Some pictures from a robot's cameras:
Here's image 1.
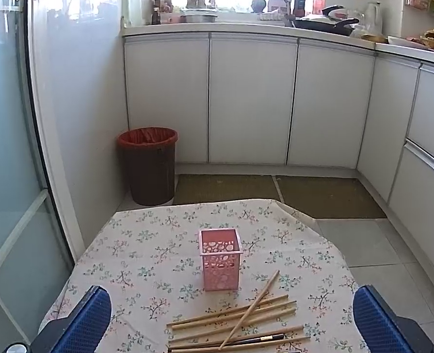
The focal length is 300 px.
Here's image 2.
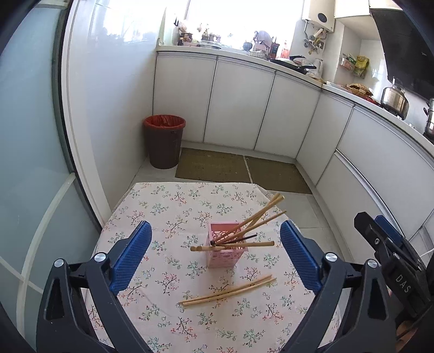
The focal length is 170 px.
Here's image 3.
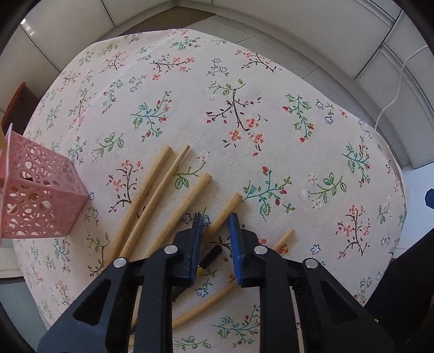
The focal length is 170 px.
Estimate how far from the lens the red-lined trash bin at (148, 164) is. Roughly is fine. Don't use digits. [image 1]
one hundred twenty-two centimetres
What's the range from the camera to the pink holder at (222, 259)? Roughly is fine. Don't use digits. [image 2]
thirty-four centimetres
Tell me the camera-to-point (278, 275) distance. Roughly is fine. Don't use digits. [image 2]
thirty-seven centimetres
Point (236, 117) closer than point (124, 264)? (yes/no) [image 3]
no
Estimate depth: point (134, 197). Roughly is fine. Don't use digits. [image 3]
twelve centimetres
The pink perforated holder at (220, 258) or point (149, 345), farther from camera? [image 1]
the pink perforated holder at (220, 258)
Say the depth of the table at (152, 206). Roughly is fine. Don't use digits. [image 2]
forty-eight centimetres
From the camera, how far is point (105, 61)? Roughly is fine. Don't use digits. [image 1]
one hundred seven centimetres
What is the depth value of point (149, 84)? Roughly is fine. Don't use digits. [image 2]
eighty-seven centimetres
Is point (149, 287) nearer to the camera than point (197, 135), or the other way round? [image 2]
point (149, 287)
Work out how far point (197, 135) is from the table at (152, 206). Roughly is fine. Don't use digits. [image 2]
eighty-four centimetres
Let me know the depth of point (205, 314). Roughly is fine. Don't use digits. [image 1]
fifty centimetres
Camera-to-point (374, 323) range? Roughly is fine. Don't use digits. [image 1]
nine centimetres
